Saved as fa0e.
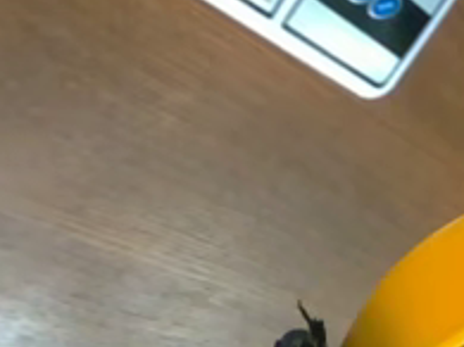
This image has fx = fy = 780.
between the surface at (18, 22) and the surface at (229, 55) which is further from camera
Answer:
surface at (229, 55)
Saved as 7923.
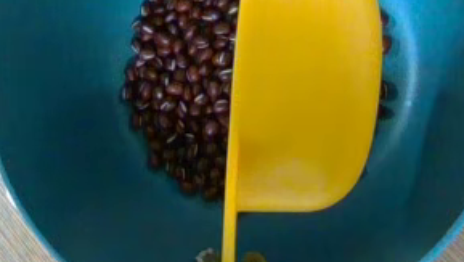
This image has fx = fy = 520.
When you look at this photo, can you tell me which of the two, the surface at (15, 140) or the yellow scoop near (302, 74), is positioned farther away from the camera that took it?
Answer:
surface at (15, 140)
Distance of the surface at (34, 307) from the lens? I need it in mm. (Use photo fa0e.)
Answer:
322
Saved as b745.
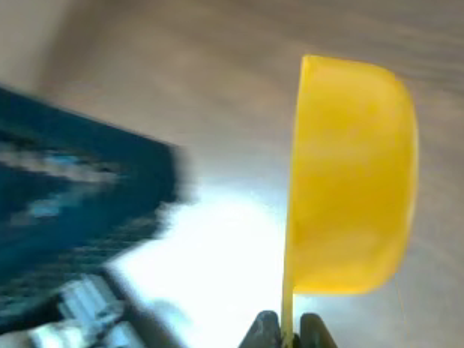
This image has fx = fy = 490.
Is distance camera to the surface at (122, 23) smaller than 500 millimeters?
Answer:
No
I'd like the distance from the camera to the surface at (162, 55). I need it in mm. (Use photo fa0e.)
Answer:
302
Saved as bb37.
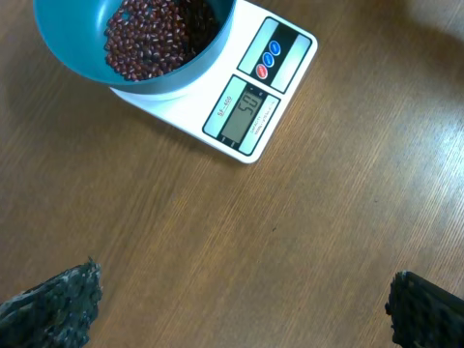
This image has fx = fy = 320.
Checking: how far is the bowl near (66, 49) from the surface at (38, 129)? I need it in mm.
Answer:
129
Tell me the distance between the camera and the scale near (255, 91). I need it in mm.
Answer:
318
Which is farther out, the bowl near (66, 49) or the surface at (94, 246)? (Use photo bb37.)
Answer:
surface at (94, 246)
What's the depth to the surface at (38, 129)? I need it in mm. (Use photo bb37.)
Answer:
358
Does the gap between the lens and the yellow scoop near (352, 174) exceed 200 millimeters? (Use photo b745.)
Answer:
No
